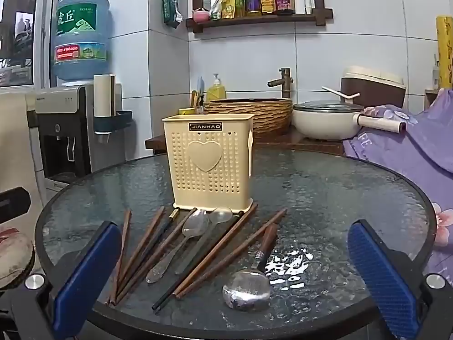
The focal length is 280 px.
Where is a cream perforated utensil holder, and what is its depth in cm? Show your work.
Location: (209, 149)
Edges: (169, 162), (250, 162)
Size in the image = 250 − 169 = 81 px
True size ≈ 13.5 cm
Depth = focal length × true size ÷ size in the image = 280 × 13.5 ÷ 81 = 46.7 cm
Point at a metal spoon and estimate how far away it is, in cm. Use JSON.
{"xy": [221, 215], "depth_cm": 42.2}
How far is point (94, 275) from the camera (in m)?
0.083
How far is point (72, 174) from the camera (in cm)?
109.6
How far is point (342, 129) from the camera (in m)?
0.949
